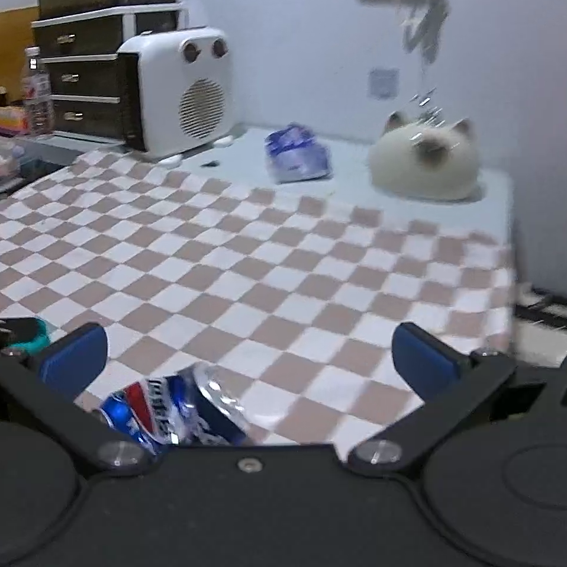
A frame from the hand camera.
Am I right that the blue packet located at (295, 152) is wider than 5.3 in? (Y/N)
N
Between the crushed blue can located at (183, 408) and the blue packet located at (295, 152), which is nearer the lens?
The closer one is the crushed blue can.
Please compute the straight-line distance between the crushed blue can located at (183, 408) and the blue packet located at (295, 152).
Estimated: 0.497 m.
